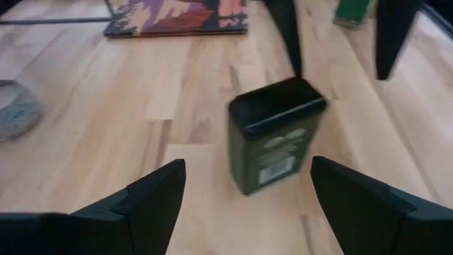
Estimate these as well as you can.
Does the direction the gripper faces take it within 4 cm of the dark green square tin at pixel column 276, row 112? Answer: yes
